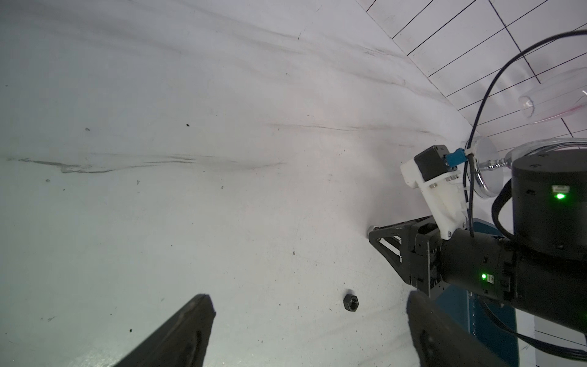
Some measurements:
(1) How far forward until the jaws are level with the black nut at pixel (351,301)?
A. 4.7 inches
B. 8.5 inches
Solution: A
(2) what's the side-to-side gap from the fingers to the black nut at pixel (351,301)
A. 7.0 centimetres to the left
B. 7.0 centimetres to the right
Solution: B
